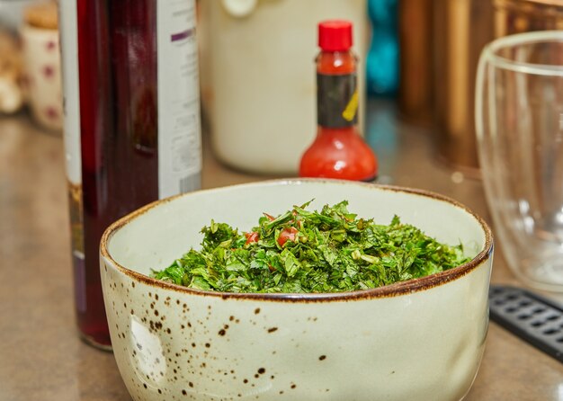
How wide does the hand have to open to take the bottle label near (336, 100)? (Unit: meters) Answer in JSON.
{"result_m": 0.023}
How much jaw opening does the red bottle cap near (335, 35) require? (Unit: meters) Answer in JSON.
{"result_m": 0.018}
From the image, estimate how long the chopped green herbs really is. (Unit: meters) Answer in JSON.
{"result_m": 0.152}
Looking at this photo, what's the depth of the bottle label near (336, 100)? (Unit: meters) Answer in JSON.
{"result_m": 0.897}
Roughly how far is the chopped green herbs near (309, 254) from the bottle label near (336, 100) in the actual scene? (Unit: meters) Answer in JSON.
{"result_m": 0.149}
